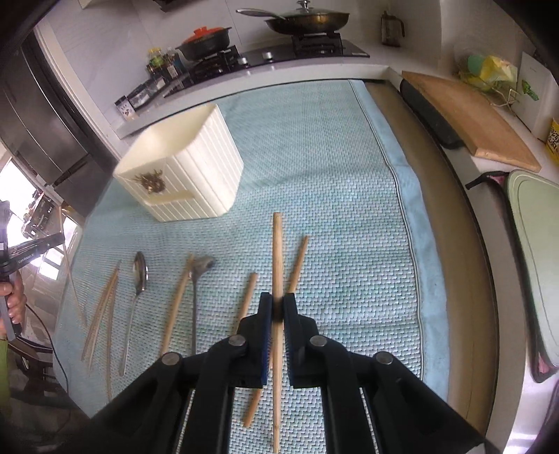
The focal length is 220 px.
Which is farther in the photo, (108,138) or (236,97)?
(108,138)

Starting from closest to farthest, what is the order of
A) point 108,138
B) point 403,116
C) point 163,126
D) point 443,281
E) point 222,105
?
point 443,281 → point 163,126 → point 403,116 → point 222,105 → point 108,138

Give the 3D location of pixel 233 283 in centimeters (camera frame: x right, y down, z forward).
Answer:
(-5.2, 5.1, 25.4)

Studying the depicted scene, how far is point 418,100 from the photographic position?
0.293 meters

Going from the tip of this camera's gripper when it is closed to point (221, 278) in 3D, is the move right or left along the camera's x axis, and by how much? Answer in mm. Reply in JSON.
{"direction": "left", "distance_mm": 70}

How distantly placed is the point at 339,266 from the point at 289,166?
18.5 centimetres

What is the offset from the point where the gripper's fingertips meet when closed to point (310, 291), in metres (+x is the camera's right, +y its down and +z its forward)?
(0.037, 0.018, 0.101)

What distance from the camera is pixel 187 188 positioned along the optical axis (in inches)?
10.05

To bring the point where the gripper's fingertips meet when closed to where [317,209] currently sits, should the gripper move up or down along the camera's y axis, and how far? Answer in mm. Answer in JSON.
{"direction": "up", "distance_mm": 80}

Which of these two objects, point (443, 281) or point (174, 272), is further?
point (174, 272)

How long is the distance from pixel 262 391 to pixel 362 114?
0.506 meters

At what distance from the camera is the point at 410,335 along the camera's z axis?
178 mm

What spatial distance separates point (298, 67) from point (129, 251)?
618mm

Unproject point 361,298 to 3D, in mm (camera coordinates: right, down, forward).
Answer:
(92, 61, 213)

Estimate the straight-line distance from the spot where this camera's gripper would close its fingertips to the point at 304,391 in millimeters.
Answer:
128

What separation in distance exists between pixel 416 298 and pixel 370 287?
58 millimetres

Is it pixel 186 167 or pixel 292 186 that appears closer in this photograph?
pixel 186 167

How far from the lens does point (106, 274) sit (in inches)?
12.65

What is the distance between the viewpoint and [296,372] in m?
0.064

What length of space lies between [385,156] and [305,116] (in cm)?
20.3

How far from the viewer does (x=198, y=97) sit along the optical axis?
0.550 meters

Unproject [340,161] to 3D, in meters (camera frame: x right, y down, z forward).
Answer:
(0.102, -0.128, 0.314)

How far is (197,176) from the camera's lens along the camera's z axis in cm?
24.2

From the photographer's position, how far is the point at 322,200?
283 mm

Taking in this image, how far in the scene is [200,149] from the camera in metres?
0.223

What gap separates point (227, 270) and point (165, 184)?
141mm

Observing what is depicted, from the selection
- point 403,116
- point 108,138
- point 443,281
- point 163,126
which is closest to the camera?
point 443,281
